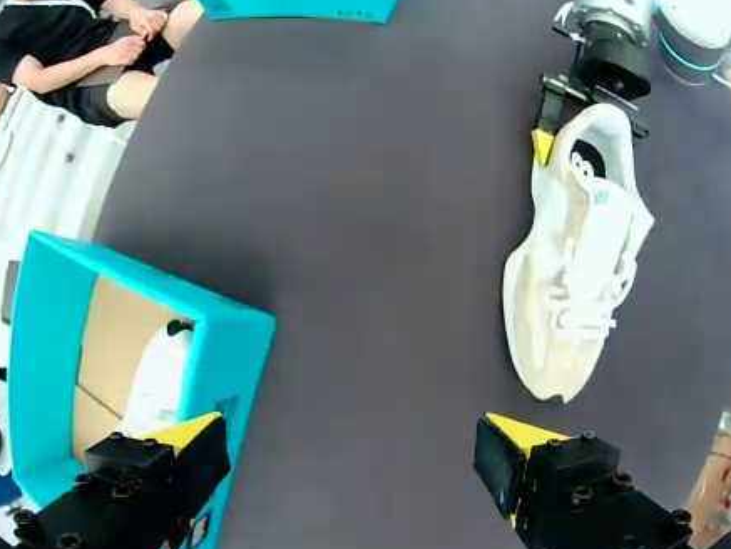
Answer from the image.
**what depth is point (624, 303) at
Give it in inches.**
12.8

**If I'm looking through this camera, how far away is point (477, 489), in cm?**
32.2

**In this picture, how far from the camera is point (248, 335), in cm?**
30.8

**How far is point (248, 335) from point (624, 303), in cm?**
40.5

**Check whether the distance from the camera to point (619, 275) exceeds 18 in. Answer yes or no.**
no

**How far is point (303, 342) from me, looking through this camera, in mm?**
361

